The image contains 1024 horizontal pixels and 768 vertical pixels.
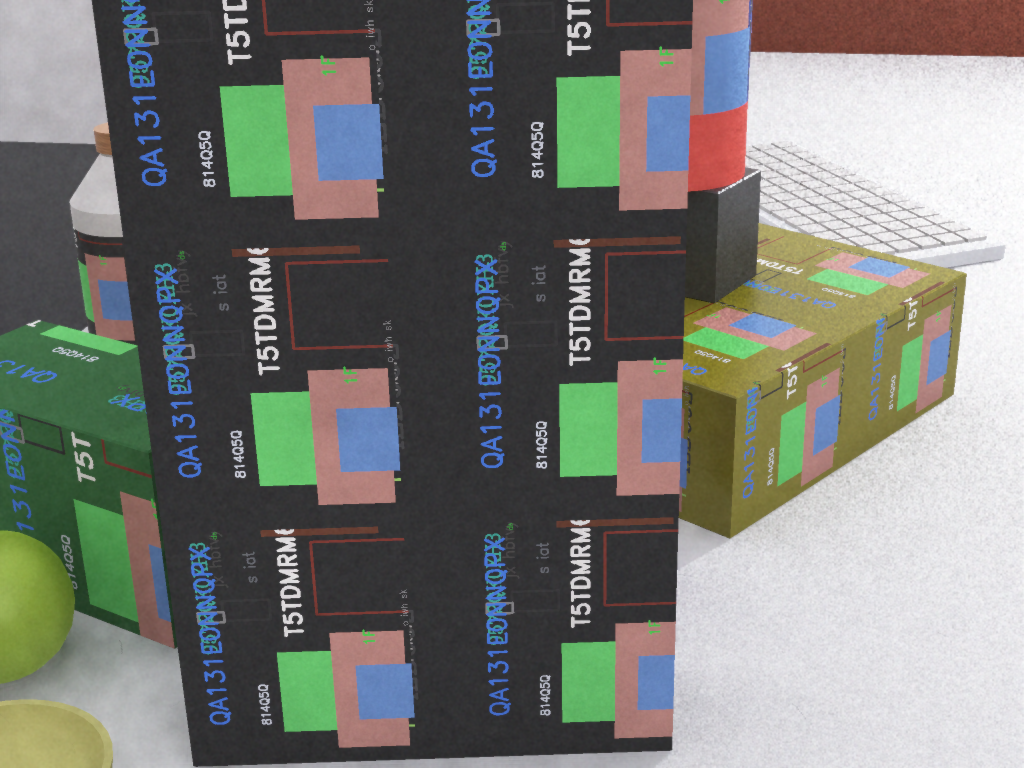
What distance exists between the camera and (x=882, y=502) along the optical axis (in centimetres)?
76.1

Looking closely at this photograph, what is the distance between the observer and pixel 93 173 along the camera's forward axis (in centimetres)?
90.8

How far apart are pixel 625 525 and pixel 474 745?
110 millimetres

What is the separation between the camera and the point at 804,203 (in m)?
1.155

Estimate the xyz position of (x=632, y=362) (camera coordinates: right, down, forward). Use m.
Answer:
(0.041, -0.007, 0.516)

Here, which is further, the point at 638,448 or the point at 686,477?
the point at 686,477

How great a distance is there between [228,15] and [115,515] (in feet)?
0.845

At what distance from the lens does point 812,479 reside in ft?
2.542

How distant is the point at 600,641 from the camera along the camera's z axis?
56.2 centimetres

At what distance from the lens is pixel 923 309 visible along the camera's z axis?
816mm

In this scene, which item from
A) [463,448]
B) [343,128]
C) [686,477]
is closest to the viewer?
[343,128]

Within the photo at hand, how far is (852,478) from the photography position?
785 mm

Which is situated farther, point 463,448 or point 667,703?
point 667,703

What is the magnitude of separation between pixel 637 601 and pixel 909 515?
9.64 inches

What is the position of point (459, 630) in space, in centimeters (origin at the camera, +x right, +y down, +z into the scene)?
(-1.9, 9.1, 55.9)

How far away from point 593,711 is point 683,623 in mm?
102

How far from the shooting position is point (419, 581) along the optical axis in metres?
0.549

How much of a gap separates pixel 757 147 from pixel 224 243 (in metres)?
0.877

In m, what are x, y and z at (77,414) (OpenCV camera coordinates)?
(-0.186, 0.013, 0.649)

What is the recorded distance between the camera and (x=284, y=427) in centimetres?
52.3

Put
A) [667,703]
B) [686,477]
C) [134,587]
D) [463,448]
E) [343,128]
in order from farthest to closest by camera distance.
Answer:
[686,477], [134,587], [667,703], [463,448], [343,128]

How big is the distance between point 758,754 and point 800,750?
0.017 meters
